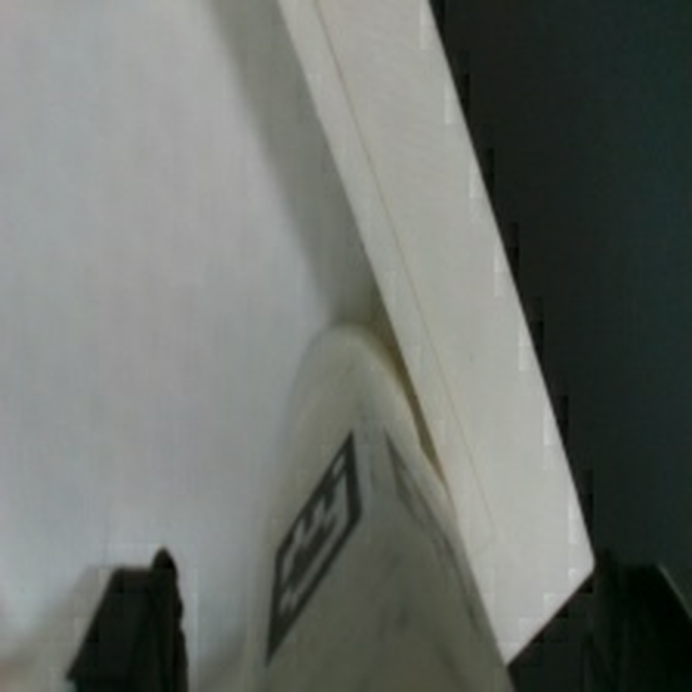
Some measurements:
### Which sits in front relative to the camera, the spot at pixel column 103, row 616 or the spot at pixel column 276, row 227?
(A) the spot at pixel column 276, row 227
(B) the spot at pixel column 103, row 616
(B)

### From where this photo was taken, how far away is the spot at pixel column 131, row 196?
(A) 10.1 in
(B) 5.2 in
(B)

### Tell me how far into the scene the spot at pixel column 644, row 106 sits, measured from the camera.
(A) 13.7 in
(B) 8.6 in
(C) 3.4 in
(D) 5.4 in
(D)

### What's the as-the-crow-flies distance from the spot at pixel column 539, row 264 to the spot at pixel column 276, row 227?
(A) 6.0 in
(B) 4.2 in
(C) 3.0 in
(C)

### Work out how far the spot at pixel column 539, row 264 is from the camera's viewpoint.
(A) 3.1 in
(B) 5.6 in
(B)

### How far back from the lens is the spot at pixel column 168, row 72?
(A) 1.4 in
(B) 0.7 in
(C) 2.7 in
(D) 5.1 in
(D)

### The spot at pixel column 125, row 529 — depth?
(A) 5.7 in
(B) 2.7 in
(A)

